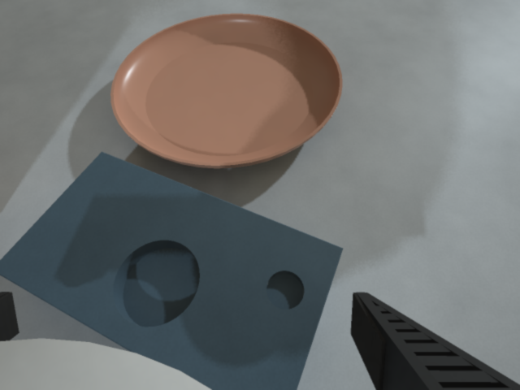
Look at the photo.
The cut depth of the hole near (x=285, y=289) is 0.004 m.
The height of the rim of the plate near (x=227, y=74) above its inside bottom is 0.013 m.
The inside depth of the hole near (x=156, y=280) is 0.009 m.
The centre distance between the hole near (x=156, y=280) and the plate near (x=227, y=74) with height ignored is 0.133 m.
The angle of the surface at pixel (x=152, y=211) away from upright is 90 deg.
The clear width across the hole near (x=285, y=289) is 0.014 m.
